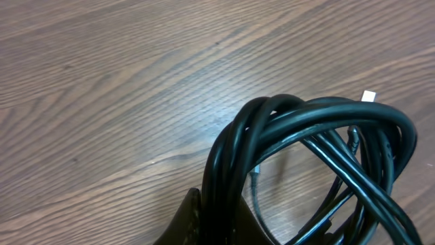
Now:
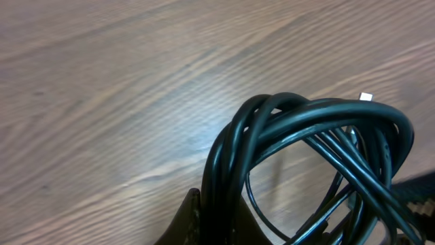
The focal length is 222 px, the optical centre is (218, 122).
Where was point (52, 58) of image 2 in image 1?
[80, 31]
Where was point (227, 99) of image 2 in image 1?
[256, 80]
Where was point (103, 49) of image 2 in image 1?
[131, 23]
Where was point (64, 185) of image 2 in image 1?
[93, 159]
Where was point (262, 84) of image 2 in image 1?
[293, 65]
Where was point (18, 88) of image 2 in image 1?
[47, 61]
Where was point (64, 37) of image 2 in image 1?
[92, 10]
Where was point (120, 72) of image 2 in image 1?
[148, 48]
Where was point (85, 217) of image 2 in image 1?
[113, 191]
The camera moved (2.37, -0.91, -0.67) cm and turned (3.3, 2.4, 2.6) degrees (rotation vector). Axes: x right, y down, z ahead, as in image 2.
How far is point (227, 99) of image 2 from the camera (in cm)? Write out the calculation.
Match in image 1: (256, 80)
Lens distortion: small
Corrected for the turn = (256, 80) rotated by (-3.3, -2.4, -2.6) degrees = (245, 92)
Disparity in x = 245 − 227 = 18 px
Pixels from centre = 245 − 218 = 27 px
Depth = (focal length × move right − pixels from centre × move ahead) / disparity = (222 × 2.37 − 27 × (-0.67)) / 18 = (526.14 − (-18.09)) / 18 = 544.23 / 18 = 30.2 cm
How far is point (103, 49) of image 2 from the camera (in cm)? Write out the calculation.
Match in image 1: (131, 23)
Lens distortion: small
Corrected for the turn = (131, 23) rotated by (-3.3, -2.4, -2.6) degrees = (118, 41)
Disparity in x = 118 − 103 = 15 px
Pixels from centre = 118 − 218 = -100 px
Depth = (focal length × move right − pixels from centre × move ahead) / disparity = (222 × 2.37 − (-100) × (-0.67)) / 15 = (526.14 − 67) / 15 = 459.14 / 15 = 30.6 cm
